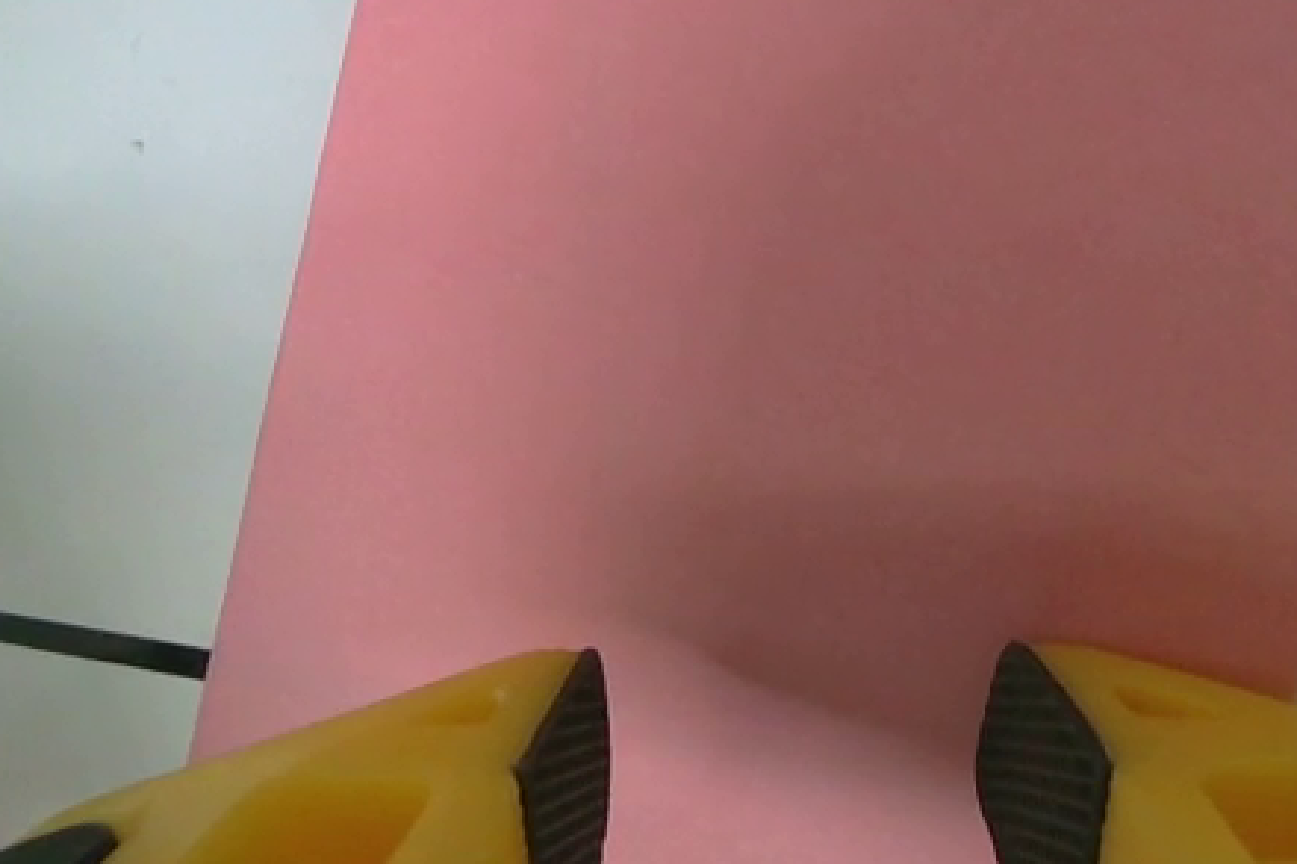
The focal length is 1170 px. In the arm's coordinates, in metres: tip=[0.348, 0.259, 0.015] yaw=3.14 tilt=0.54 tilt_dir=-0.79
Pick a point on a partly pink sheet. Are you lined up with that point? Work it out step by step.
Partly pink sheet: at (953, 143)
Spot straight below the gripper: (835, 678)
Error right in the picture ≈ 0.011 m
Error up in the picture ≈ 0.045 m
Picture right, in the arm's axes = (cos(yaw), sin(yaw)) = (cos(3.14), sin(3.14)) = (-1.000, 0.002)
Picture up, in the arm's axes = (-sin(yaw), cos(yaw)) = (-0.002, -1.000)
Move = error right * picture right + error up * picture up = 0.011 * (-1.000, 0.002) + 0.045 * (-0.002, -1.000) = (-0.011, -0.045) m
Goal = tip + move = (0.348, 0.259) + (-0.011, -0.045) = (0.337, 0.214) m
Length of the move = sqrt((-0.011)^2 + (-0.045)^2) = 0.046 m
Lined up (within 0.02 m)? 0.046 >= 0.02, so no
